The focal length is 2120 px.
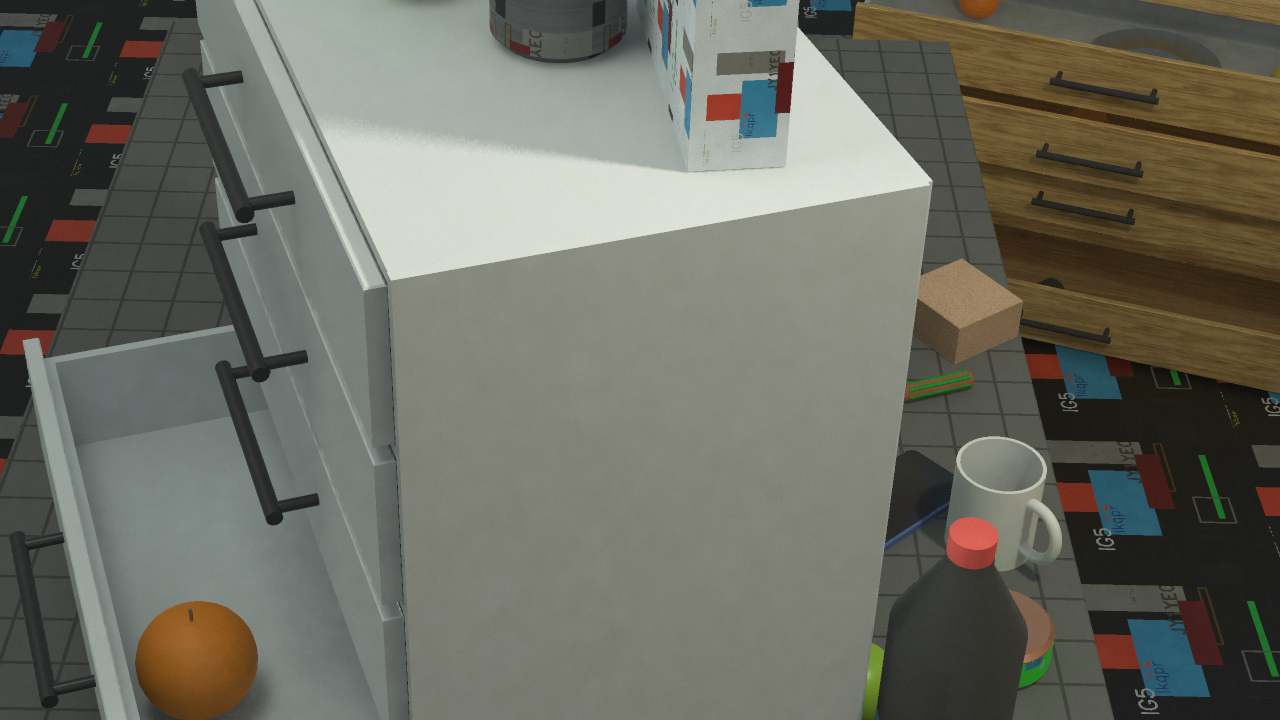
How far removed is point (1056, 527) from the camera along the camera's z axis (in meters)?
1.677

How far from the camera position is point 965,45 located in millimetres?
3220

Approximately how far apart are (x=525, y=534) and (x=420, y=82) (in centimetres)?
26.1

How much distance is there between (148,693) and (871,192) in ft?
1.962

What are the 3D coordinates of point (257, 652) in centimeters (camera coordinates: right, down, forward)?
(-25.4, 19.4, 140.6)

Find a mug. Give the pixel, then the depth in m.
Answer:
(1008, 506), 1.688 m

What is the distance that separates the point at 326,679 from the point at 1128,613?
180.7 centimetres

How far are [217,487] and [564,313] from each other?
59.4 cm

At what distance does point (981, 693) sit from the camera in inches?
51.93

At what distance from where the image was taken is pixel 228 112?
1406 millimetres

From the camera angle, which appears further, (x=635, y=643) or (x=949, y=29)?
(x=949, y=29)

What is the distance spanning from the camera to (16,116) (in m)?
3.998

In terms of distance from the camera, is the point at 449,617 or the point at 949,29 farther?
the point at 949,29

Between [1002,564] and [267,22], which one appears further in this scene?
[1002,564]

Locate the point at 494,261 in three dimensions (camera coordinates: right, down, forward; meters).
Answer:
(-0.072, -0.049, 1.052)

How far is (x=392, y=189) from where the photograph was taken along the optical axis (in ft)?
3.618

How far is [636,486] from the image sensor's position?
3.853ft

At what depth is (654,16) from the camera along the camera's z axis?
3.948 feet
